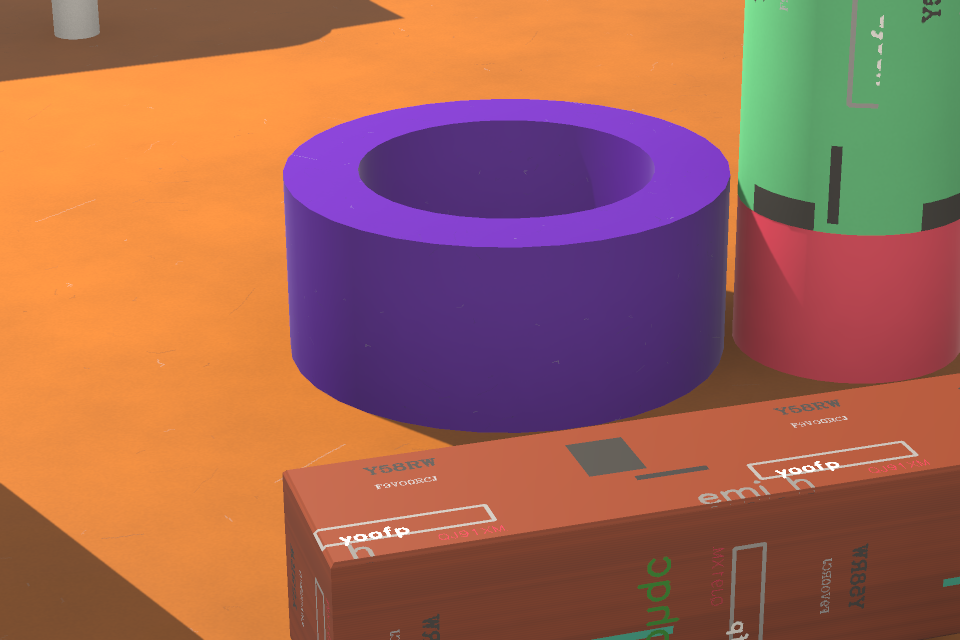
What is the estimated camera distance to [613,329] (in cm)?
53.8

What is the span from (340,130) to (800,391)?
14.2 cm

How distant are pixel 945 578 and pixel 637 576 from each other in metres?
0.067

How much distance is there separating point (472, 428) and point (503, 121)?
0.106 m

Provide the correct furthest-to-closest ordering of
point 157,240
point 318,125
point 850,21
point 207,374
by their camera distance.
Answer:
point 318,125 > point 157,240 > point 207,374 > point 850,21

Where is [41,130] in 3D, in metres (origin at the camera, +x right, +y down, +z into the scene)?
(-0.148, -0.064, 0.759)

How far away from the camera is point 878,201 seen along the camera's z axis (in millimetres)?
548

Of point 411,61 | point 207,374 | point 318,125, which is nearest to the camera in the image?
point 207,374

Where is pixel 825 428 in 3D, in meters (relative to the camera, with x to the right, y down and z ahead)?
(0.070, 0.022, 0.455)

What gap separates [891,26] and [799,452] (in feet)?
0.434

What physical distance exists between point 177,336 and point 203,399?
4.1 cm

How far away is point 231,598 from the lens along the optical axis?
471 mm

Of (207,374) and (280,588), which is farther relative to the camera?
(207,374)

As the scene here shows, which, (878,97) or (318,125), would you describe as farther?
(318,125)

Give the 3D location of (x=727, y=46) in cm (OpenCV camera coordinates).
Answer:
(9.3, -10.3, 84.5)

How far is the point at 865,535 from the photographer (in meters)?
0.439

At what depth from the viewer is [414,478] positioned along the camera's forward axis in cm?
43.6

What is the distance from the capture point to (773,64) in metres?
0.548

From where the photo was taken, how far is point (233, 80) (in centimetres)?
81.0

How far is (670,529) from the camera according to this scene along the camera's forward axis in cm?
42.4

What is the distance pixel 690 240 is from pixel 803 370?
0.051 m

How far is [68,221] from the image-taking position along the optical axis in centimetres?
67.8
